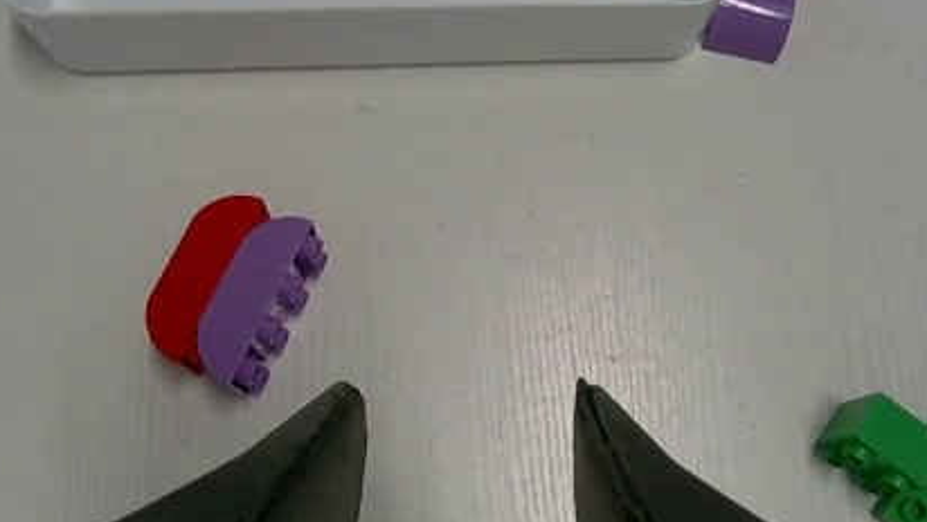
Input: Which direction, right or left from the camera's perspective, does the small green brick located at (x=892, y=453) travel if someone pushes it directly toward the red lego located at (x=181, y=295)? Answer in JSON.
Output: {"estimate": "left"}
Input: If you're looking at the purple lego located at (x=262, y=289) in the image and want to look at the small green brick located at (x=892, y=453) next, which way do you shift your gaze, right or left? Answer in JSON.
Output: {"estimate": "right"}
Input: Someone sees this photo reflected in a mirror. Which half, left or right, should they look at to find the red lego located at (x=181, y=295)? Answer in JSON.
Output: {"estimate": "right"}
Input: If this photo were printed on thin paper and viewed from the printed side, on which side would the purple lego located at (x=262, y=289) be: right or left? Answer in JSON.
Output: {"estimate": "left"}
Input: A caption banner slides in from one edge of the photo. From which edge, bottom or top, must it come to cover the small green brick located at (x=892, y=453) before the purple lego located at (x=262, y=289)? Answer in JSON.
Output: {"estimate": "bottom"}
